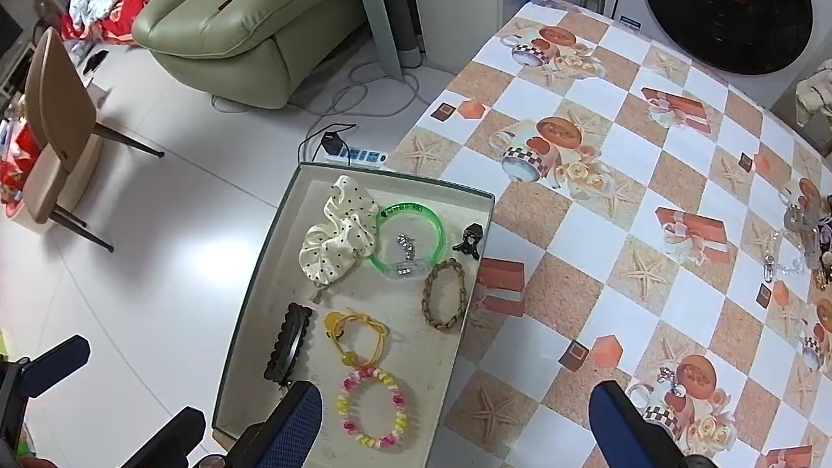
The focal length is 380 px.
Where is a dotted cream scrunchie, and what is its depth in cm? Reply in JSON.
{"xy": [335, 244], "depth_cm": 32.2}
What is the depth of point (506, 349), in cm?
34.0
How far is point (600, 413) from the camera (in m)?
0.11
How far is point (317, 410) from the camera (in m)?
0.11
